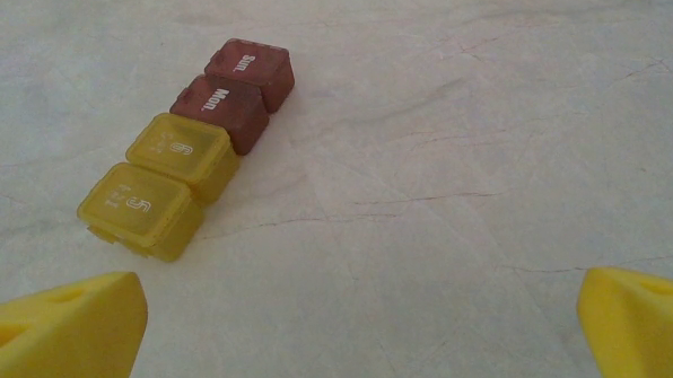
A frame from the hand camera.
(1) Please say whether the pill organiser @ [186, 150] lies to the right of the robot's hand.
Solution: no
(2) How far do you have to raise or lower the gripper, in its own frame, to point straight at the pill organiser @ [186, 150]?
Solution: down 2.0 cm
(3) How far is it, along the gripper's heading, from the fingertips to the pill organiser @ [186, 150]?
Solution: 9.7 cm
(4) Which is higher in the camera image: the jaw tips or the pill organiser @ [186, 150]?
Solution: the pill organiser @ [186, 150]
